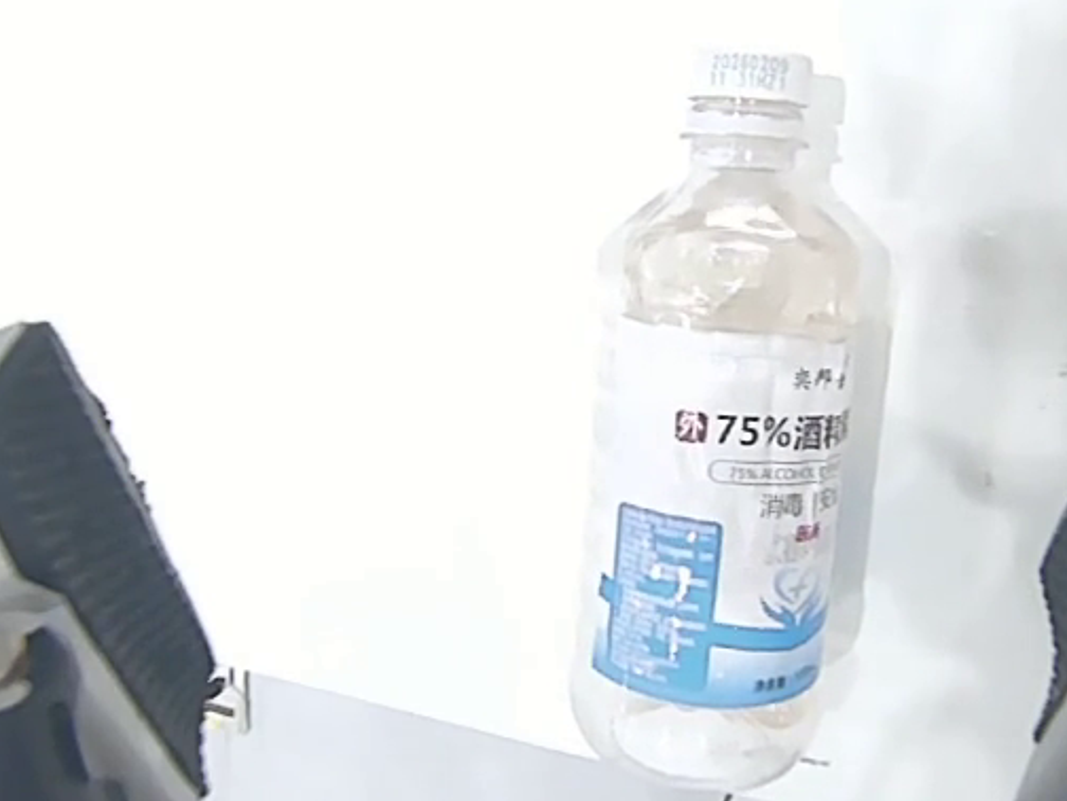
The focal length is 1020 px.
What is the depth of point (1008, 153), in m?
0.26
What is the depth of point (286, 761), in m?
1.11
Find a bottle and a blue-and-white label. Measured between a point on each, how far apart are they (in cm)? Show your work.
Bottle: at (729, 289), depth ≈ 23.0 cm
Blue-and-white label: at (718, 429), depth ≈ 22.9 cm
Offset across the image ≈ 3.2 cm
Depth offset = 23.0 - 22.9 = 0.1 cm
Distance = √(offset across the image² + depth offset²) = √(3.2² + 0.1²) = 3.2 cm
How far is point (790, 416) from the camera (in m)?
0.23
